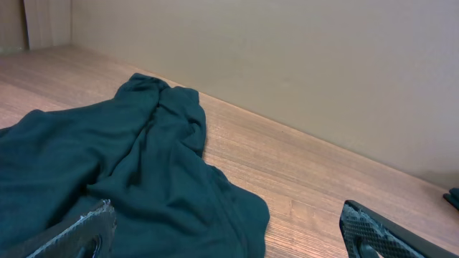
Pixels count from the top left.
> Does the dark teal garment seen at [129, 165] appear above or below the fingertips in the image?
above
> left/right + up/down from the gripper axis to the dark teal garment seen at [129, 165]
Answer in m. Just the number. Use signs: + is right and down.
[-0.125, 0.096]
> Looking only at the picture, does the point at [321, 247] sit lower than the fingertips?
yes
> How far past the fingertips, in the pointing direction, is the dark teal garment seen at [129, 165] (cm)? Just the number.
17.0
